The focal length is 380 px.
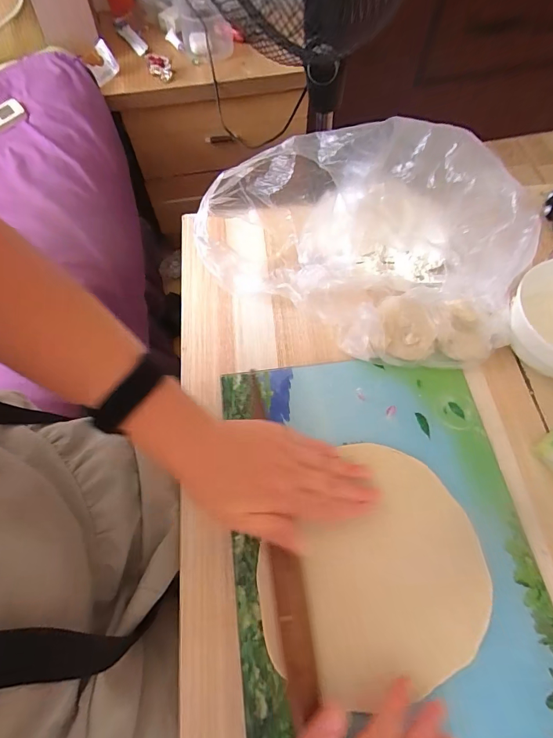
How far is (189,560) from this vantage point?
0.314 metres

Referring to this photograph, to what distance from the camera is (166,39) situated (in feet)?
2.986

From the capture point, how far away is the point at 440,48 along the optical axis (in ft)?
3.321

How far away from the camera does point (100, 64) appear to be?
0.827 metres

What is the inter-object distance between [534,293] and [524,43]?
3.543 ft

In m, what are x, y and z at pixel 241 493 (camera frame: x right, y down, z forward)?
(-0.026, 0.091, 0.275)

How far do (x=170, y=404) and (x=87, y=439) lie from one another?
6.12 inches

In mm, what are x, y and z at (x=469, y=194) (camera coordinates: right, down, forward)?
(176, -160, 351)

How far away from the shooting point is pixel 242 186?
0.416 metres

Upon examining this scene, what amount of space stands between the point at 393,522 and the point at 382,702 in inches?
4.56

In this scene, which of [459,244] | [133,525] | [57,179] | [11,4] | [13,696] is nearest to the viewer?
[13,696]

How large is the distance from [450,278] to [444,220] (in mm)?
64

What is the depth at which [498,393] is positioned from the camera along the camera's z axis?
0.377 m

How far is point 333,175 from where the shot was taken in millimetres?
392

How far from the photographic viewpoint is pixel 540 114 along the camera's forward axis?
122.3cm

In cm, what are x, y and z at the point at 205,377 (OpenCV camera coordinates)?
(-7.5, 0.9, 39.5)

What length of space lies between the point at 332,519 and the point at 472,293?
0.832 ft

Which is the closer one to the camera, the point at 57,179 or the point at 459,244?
the point at 459,244

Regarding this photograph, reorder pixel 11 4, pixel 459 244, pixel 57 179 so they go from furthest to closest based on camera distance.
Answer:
pixel 11 4, pixel 57 179, pixel 459 244

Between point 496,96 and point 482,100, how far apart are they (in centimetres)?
3.7

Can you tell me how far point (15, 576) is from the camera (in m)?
0.226

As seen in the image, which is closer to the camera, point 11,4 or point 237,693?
point 237,693

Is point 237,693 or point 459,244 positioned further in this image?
point 459,244
